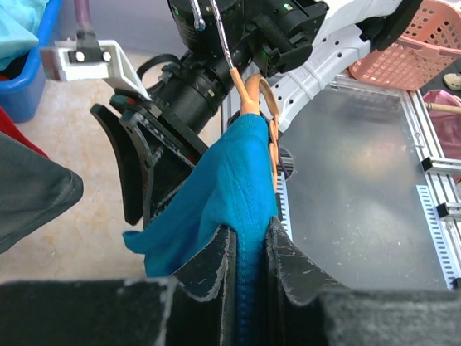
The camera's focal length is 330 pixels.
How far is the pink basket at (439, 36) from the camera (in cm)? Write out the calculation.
True span ~ 27.1 cm
Edges: (382, 85), (460, 16)
Span in the image = sqrt((460 - 382)**2 + (85 - 16)**2) = 104 px
Distance from the camera = focal length * true span / span in the image = 330 * 27.1 / 104 = 86.0 cm
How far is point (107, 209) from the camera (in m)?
0.548
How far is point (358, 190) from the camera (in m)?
0.720
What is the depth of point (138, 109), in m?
0.243
